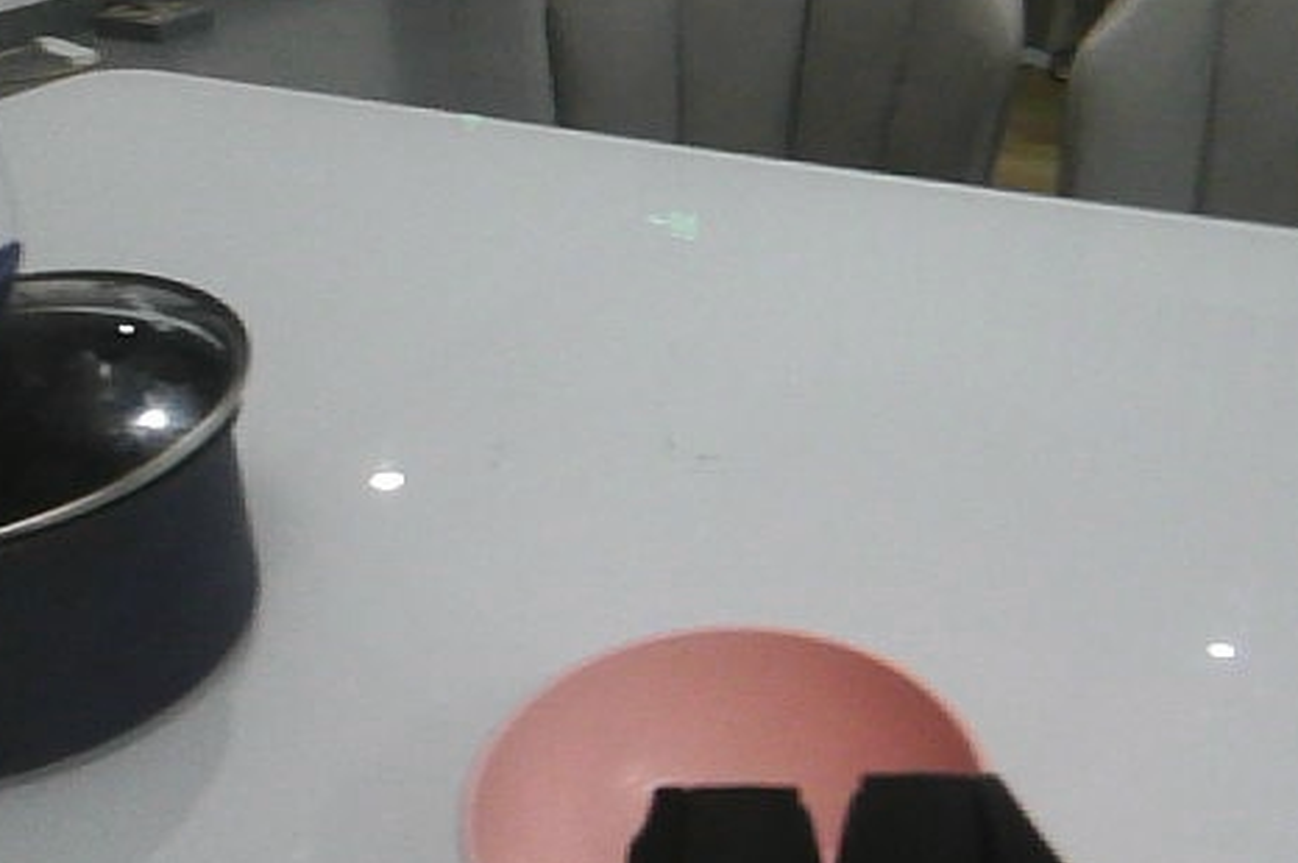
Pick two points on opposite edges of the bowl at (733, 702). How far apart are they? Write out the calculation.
Real size ≈ 13.4 cm
Edges: (468, 858), (921, 686)
Size in the image = √((921 - 468)² + (858 - 686)²) = 485 px
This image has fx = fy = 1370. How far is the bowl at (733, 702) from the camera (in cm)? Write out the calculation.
Depth = focal length × real size / size in the image = 1370 × 13.4 / 485 = 37.9 cm
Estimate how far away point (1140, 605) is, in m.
0.52
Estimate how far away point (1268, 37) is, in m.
1.21
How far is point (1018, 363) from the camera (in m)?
0.70
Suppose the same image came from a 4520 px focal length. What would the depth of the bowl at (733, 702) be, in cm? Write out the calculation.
Depth = focal length × real size / size in the image = 4520 × 13.4 / 485 = 124.9 cm
